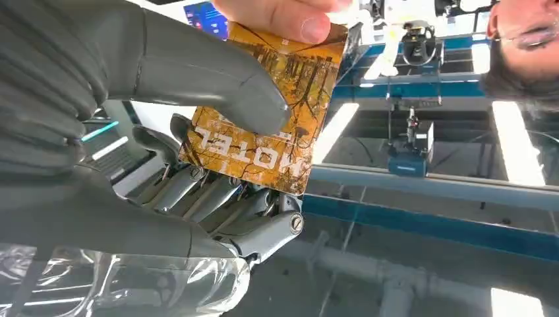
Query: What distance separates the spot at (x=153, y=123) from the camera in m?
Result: Around 3.68 m
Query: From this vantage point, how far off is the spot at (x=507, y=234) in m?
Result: Around 1.80 m
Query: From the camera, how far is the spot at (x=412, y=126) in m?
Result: Around 2.17 m
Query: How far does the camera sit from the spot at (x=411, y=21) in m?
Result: Around 1.83 m
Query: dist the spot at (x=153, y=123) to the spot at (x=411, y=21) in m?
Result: Around 3.14 m
